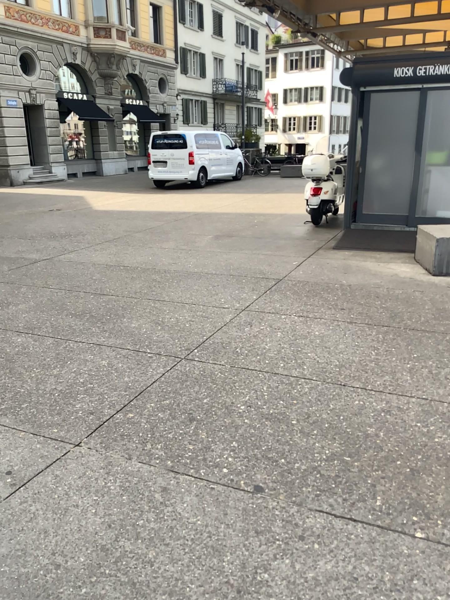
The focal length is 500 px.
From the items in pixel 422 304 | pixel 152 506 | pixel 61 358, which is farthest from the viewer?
pixel 422 304

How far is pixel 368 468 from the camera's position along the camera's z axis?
2.24 meters

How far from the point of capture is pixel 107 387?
307 cm

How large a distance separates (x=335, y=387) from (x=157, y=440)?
1.13 meters

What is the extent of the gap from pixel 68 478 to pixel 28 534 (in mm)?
340

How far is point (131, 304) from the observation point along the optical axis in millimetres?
4520

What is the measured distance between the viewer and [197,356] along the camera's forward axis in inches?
136

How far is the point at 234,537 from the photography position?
1.88 metres

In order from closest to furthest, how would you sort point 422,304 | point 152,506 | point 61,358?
point 152,506
point 61,358
point 422,304

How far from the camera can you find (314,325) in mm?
3934

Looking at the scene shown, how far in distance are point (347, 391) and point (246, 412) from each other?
2.07 ft

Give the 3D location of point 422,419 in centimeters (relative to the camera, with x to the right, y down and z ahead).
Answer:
(103, 66, 259)

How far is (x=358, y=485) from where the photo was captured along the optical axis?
213 cm

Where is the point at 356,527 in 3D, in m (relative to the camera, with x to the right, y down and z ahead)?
(0.51, 0.90, 1.91)

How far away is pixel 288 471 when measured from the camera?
2244 mm

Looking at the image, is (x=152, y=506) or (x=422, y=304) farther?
(x=422, y=304)

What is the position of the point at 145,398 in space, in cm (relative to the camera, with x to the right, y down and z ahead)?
(-46, 62, 292)

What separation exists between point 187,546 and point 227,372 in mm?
1446

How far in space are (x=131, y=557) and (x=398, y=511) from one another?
3.45ft

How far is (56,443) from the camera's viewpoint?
98.4 inches

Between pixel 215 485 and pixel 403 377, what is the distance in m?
1.48
